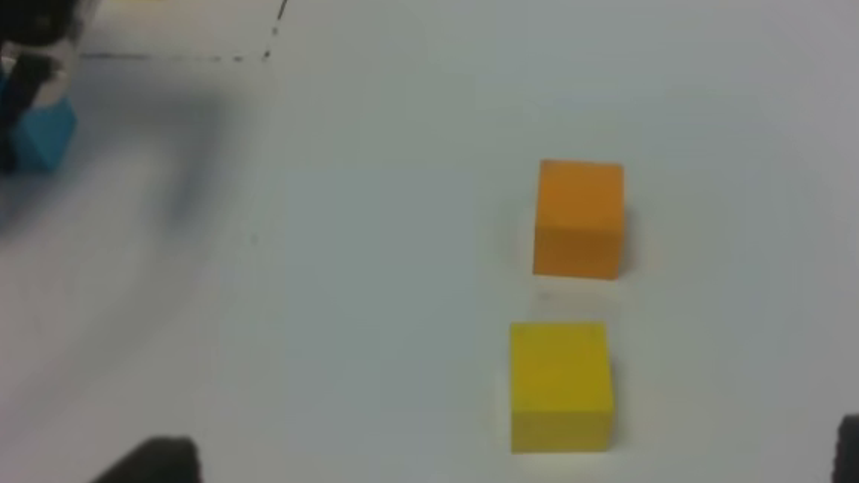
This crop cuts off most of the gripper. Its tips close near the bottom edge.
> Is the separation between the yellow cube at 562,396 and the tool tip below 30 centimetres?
yep
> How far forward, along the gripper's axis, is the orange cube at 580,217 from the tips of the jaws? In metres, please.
Approx. 0.278 metres.
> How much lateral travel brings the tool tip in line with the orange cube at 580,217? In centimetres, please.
It's 4.5 centimetres right.
